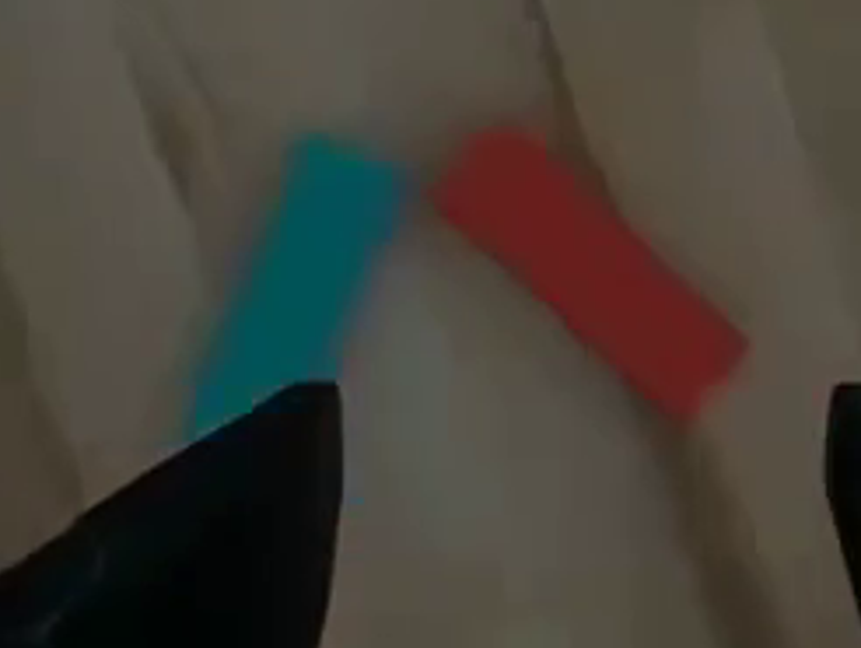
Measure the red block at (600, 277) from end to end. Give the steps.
Real span ≈ 7.7 cm
Edges: (460, 151), (718, 383)
Span in the image = √((718 − 460)² + (383 − 151)²) = 347 px
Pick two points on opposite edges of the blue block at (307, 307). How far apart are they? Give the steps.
Real span ≈ 2.4 cm
Edges: (244, 281), (347, 324)
Span in the image = √((347 − 244)² + (324 − 281)²) = 112 px
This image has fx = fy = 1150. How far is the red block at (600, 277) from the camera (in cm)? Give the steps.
Depth = focal length × real span ÷ span in the image = 1150 × 7.7 ÷ 347 = 25.5 cm
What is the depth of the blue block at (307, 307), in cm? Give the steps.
Depth = focal length × real span ÷ span in the image = 1150 × 2.4 ÷ 112 = 24.6 cm
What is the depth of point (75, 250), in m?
0.262
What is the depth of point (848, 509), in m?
0.100
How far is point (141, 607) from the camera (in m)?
0.064
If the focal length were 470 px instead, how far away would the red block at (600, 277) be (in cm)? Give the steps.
Depth = focal length × real span ÷ span in the image = 470 × 7.7 ÷ 347 = 10.4 cm
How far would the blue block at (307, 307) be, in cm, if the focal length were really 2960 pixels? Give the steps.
Depth = focal length × real span ÷ span in the image = 2960 × 2.4 ÷ 112 = 63.4 cm
